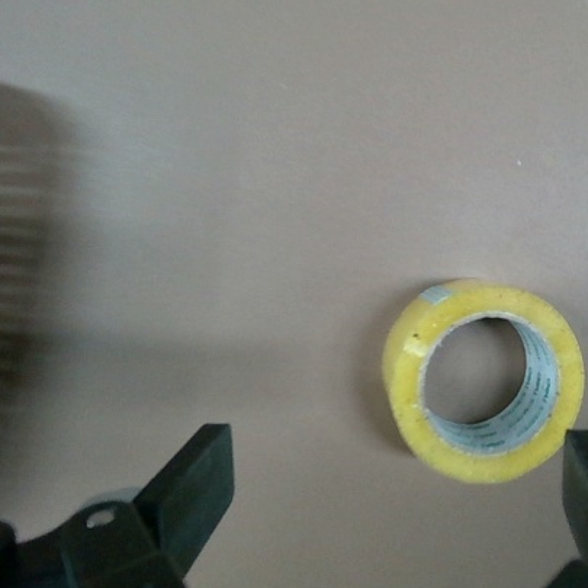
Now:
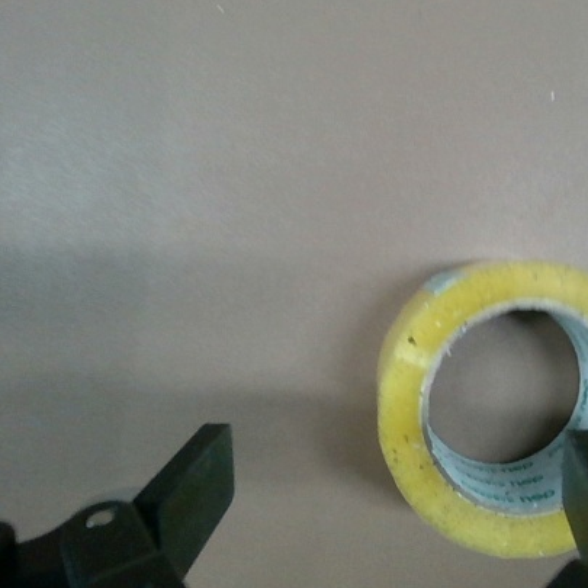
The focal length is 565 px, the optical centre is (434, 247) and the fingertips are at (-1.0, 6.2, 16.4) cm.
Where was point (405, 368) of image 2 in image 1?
[411, 354]
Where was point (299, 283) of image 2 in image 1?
[330, 289]
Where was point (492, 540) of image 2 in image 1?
[462, 471]
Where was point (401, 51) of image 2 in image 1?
[411, 125]
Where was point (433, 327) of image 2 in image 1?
[431, 327]
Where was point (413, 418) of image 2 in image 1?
[413, 388]
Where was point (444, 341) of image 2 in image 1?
[438, 337]
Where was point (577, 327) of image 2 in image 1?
[526, 330]
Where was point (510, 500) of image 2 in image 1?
[474, 445]
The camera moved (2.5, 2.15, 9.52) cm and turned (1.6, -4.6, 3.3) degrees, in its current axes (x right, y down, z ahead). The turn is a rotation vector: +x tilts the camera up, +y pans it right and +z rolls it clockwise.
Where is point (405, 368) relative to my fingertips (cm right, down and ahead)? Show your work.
Match in image 1: (411, 354)
Lens distortion: small
With the camera's turn undone = (411, 354) rotated by (-1.6, 4.6, -3.3) degrees = (463, 370)
Disparity in x = 463 - 405 = 58 px
Pixels from centre = 463 - 434 = 29 px
Depth = (focal length * move right - pixels from centre * move ahead) / disparity = (565 * 2.5 - 29 * 9.52) / 58 = (1412.5 - 276.08) / 58 = 1136.42 / 58 = 19.6 cm
Right of the camera = (x - centre x) * depth / focal length = (405 - 434) * 19.6 / 565 = -1.0 cm
Down from the camera = (y - centre y) * depth / focal length = (368 - 247) * 19.6 / 565 = 4.2 cm
Offset = (right, down, depth) - fingertips = (-1.0, 4.2, 19.6) - (-1.0, 6.2, 16.4) = (0.0, -2.0, 3.2) cm
Is that point where the fingertips would close? no
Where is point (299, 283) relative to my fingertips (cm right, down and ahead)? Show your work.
Match in image 1: (330, 289)
Lens distortion: small
With the camera's turn undone = (330, 289) rotated by (-1.6, 4.6, -3.3) degrees = (379, 309)
Disparity in x = 379 - 299 = 80 px
Pixels from centre = 379 - 434 = -55 px
Depth = (focal length * move right - pixels from centre * move ahead) / disparity = (565 * 2.5 - (-55) * 9.52) / 80 = (1412.5 - (-523.6)) / 80 = 1936.1 / 80 = 24.2 cm
Right of the camera = (x - centre x) * depth / focal length = (299 - 434) * 24.2 / 565 = -5.8 cm
Down from the camera = (y - centre y) * depth / focal length = (283 - 247) * 24.2 / 565 = 1.5 cm
Offset = (right, down, depth) - fingertips = (-5.8, 1.5, 24.2) - (-1.0, 6.2, 16.4) = (-4.8, -4.7, 7.8) cm
Is that point where the fingertips would close? no
